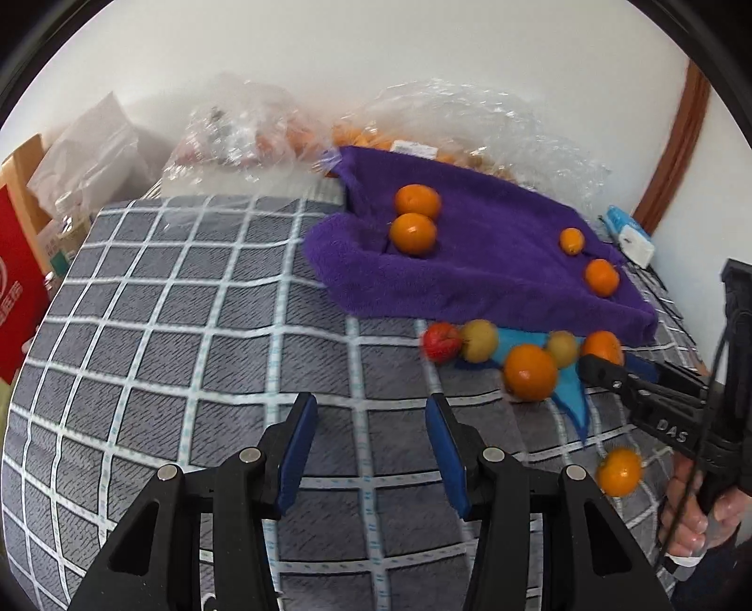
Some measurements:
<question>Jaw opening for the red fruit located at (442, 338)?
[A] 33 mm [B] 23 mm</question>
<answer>[B] 23 mm</answer>
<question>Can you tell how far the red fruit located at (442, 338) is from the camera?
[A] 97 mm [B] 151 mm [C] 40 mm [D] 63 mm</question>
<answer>[B] 151 mm</answer>
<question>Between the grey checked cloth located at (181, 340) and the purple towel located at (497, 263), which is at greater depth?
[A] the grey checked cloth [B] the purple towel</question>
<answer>[B] the purple towel</answer>
